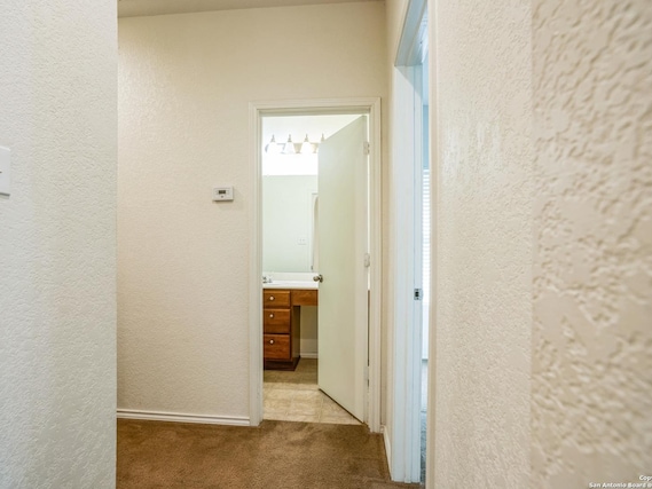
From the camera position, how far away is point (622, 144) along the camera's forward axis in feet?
0.71

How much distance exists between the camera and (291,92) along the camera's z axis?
2147mm

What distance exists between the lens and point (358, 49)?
83.1 inches

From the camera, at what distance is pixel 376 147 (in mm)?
2086

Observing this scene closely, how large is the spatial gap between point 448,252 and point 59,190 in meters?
1.04

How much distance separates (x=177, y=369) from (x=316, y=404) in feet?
3.41

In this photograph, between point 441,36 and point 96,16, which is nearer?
point 441,36

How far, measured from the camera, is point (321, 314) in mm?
2681

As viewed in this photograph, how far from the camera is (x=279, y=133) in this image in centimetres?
339

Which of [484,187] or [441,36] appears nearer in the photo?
[484,187]

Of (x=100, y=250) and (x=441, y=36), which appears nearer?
(x=441, y=36)

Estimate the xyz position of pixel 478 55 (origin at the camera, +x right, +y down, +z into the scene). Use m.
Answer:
(0.25, -0.31, 0.54)

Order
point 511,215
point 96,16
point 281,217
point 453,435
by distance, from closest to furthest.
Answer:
point 511,215
point 453,435
point 96,16
point 281,217

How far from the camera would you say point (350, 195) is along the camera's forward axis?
2.35m

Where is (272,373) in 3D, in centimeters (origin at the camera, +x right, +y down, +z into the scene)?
(-51, 122, 308)

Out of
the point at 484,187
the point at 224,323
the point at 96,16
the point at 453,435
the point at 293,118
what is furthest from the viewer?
the point at 293,118

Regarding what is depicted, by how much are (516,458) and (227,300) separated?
6.48ft

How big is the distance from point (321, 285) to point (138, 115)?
1797 millimetres

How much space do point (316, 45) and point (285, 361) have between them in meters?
2.66

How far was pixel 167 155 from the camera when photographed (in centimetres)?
220

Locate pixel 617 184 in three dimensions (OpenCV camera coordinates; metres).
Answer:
(0.20, -0.04, 0.22)

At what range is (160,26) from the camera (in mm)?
2201

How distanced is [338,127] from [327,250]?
1.39 m
